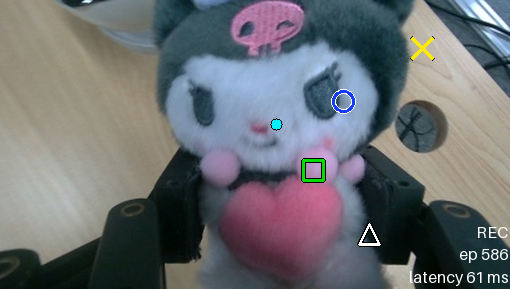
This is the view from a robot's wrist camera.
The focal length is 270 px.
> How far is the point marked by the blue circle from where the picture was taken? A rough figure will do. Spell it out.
Seven centimetres
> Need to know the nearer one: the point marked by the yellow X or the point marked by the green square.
The point marked by the green square
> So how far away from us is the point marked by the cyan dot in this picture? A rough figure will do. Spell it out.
Seven centimetres
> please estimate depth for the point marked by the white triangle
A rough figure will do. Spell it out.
Eight centimetres
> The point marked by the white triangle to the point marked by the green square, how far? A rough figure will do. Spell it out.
Three centimetres
